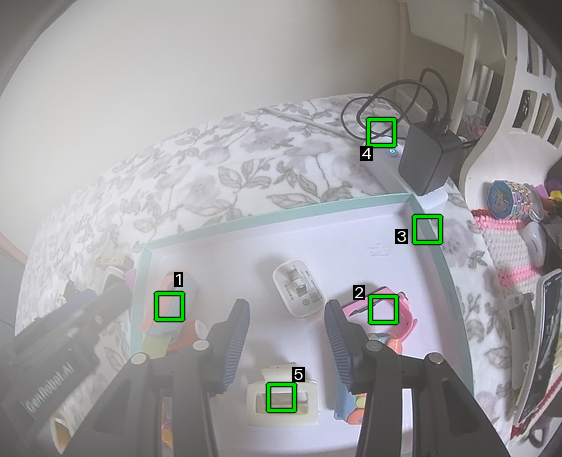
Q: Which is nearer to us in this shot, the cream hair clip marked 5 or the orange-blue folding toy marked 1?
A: the cream hair clip
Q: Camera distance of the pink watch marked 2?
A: about 16.7 cm
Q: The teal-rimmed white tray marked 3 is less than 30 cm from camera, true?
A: yes
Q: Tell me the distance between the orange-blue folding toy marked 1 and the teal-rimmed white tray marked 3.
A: about 24.3 cm
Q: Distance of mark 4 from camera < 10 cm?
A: no
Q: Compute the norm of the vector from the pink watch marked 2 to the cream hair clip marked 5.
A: about 11.1 cm
